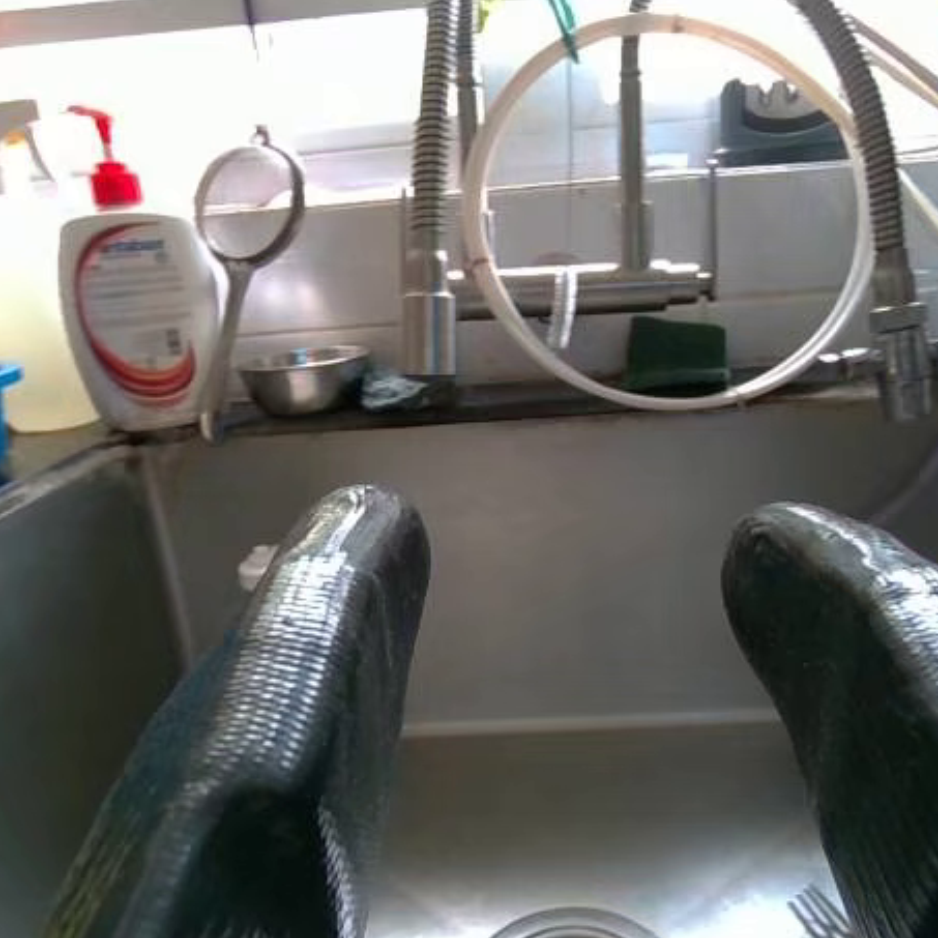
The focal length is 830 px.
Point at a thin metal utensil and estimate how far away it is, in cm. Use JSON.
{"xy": [253, 189], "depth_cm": 53.5}
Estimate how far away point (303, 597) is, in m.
0.069
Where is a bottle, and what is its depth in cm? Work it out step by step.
Location: (137, 268)
Endpoints: (126, 167), (153, 429)
Size in the image = sqrt((153 - 126)^2 + (429 - 167)^2) = 263 px
Real size: about 16.0 cm
Depth = focal length * real size / size in the image = 830 * 16.0 / 263 = 50.5 cm
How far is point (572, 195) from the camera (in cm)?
52.1
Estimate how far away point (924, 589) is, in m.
0.070
